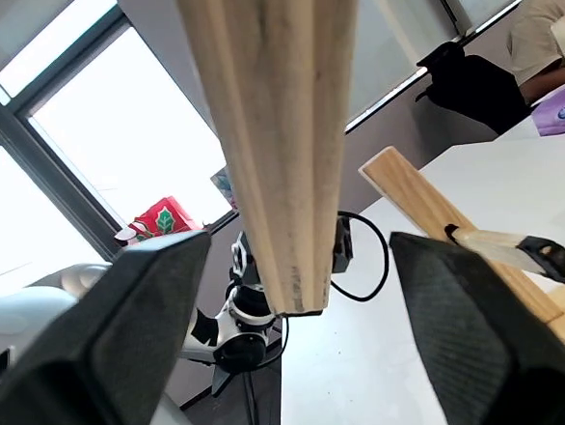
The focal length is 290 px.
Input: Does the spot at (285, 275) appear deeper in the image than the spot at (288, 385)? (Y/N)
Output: N
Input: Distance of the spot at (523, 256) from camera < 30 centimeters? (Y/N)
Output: Y
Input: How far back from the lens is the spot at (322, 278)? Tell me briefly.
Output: 13.7 centimeters from the camera.
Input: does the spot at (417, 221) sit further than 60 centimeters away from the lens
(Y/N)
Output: N
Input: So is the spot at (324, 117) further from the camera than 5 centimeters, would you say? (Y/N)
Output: Y
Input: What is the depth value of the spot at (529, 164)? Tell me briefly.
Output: Approximately 54.8 centimeters.
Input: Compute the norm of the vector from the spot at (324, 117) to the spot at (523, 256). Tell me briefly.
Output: My estimate is 15.7 centimeters.
